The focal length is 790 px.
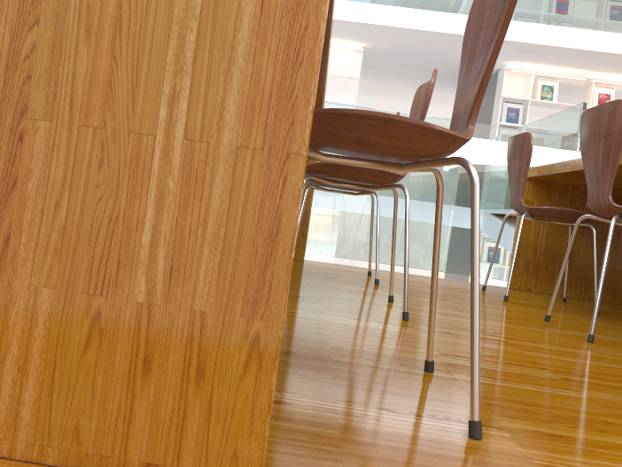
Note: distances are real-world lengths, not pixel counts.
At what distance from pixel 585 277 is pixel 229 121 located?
3608mm

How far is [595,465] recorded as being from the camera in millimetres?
1002

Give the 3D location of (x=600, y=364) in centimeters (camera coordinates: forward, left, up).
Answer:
(186, -66, -30)

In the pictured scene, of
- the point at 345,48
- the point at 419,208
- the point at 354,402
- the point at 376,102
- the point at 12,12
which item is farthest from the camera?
the point at 376,102

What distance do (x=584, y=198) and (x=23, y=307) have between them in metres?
3.66

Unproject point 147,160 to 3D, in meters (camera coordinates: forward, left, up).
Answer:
(0.70, 0.15, 0.07)

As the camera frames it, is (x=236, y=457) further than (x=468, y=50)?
No

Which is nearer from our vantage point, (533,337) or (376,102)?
(533,337)

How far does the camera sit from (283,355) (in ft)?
4.58

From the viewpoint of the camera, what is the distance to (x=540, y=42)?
8.56 m

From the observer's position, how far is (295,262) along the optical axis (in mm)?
3677

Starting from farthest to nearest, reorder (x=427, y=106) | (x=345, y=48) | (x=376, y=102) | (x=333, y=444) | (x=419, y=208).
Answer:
(x=376, y=102)
(x=345, y=48)
(x=419, y=208)
(x=427, y=106)
(x=333, y=444)

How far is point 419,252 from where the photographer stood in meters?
4.01

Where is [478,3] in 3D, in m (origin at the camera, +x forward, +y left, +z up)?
(1.37, -0.29, 0.40)

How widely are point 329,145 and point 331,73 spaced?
882 centimetres

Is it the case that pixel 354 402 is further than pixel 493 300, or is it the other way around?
pixel 493 300

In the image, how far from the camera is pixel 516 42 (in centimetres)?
859

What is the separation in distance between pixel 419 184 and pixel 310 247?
634mm

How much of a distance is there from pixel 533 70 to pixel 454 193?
6191mm

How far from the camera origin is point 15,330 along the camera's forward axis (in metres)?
0.70

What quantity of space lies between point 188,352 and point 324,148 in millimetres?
580

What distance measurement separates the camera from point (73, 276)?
0.70 meters

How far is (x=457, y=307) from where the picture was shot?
2680 mm
